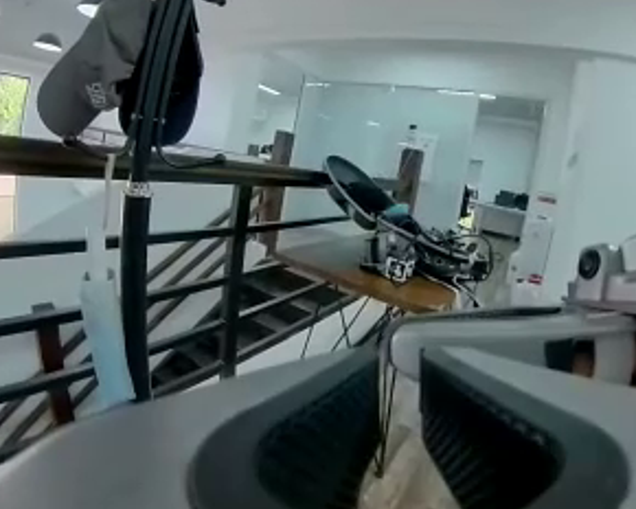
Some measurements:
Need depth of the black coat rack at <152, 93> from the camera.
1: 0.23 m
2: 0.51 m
2
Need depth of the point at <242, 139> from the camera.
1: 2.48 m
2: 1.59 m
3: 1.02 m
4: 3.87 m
4
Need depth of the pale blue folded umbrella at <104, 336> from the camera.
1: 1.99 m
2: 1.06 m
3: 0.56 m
3
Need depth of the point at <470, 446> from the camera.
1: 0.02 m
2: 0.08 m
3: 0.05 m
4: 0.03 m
2
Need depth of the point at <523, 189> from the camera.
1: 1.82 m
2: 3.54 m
2
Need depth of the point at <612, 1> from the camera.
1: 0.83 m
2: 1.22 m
2
